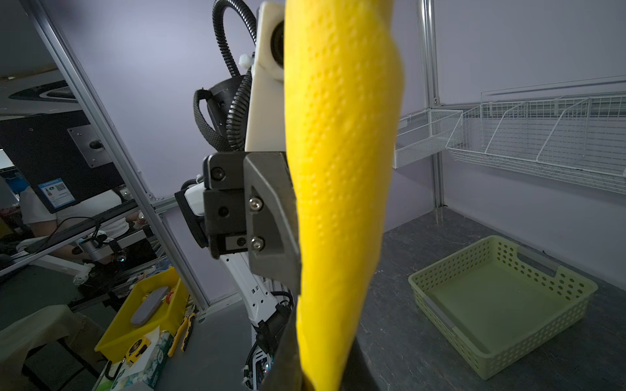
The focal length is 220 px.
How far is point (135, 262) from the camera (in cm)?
110.6
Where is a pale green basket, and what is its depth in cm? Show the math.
Position in the image: (499, 307)
Opposite edges: (441, 332), (551, 260)
Size in the image = sqrt((551 - 441)**2 + (332 - 260)**2) = 131 px
Actual size ~ 29.3 cm
Depth = focal length * actual size / size in the image = 220 * 29.3 / 131 = 49.2 cm
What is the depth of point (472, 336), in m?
0.484
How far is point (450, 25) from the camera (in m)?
0.698
